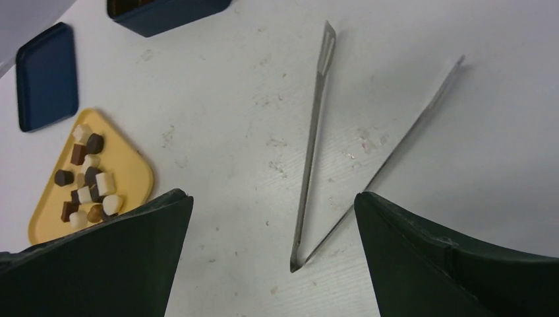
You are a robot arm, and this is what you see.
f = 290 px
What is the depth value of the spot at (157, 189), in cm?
43.7 cm
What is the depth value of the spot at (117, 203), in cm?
44.7 cm
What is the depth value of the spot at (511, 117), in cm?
25.9 cm
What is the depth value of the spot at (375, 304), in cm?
30.0 cm
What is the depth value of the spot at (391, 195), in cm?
29.8 cm
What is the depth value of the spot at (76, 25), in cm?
54.0 cm
